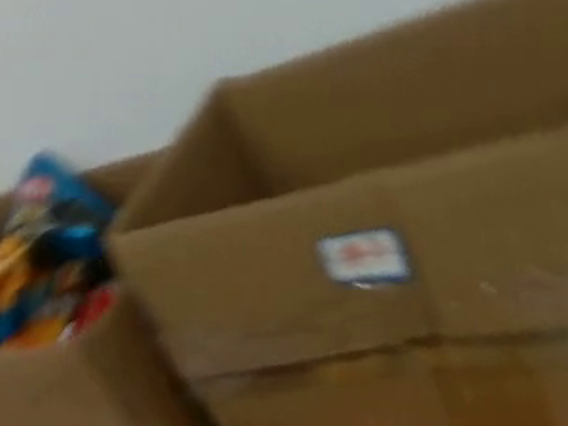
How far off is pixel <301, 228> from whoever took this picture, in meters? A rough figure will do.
0.47 m
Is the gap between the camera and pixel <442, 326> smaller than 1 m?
Yep
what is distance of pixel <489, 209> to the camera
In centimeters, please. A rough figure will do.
43 cm
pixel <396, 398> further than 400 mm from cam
Yep
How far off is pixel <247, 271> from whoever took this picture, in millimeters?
495 mm
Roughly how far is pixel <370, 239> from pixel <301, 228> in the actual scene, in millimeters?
29 mm
